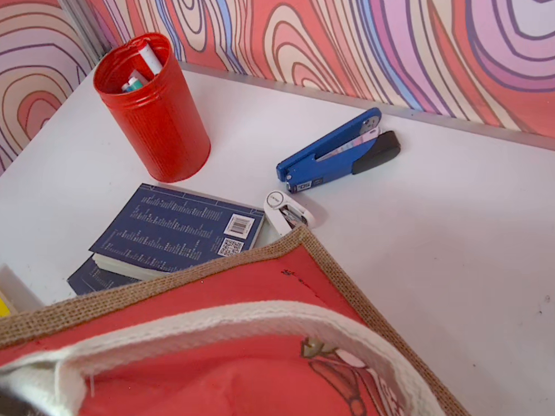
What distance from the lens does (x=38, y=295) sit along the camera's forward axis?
483 millimetres

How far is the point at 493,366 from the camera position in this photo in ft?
1.208

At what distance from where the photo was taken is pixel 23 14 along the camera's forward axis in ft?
2.185

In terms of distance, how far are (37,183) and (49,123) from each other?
0.439 ft

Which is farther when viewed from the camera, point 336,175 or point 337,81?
point 337,81

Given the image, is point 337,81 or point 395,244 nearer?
point 395,244

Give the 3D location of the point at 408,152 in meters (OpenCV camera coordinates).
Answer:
(0.166, -0.064, 0.521)

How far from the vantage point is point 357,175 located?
0.514m

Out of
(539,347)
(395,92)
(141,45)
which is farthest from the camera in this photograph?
(395,92)

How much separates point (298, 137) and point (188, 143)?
0.530 ft

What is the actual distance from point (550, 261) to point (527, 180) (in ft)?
0.322

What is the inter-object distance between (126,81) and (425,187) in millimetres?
416

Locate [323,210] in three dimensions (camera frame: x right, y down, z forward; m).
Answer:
(0.056, 0.006, 0.493)

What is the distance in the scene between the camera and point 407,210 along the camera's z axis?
0.475m

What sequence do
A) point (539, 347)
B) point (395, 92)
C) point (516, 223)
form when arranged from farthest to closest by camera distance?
point (395, 92)
point (516, 223)
point (539, 347)

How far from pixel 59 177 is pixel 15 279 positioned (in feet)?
0.573

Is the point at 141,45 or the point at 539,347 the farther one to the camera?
the point at 141,45

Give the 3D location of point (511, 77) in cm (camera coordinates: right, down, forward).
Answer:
(27.6, -14.1, 50.0)

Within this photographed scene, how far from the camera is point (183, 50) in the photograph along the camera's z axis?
71.9cm

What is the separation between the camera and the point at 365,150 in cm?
50.4

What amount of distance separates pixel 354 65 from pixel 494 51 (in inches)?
6.81

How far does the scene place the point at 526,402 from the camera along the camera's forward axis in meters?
0.349

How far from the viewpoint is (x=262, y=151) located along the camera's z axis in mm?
564
